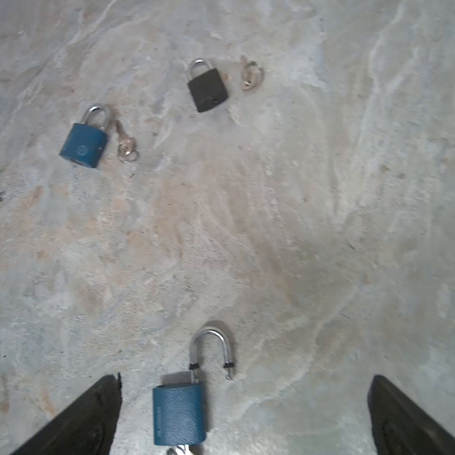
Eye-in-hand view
(1) Based on the image, should the gripper go right or left to line up with the small key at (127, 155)?
Solution: Left.
(2) Which way must the blue padlock at (82, 149) move to reach the dark padlock at (209, 92), left or right?
Solution: Right.
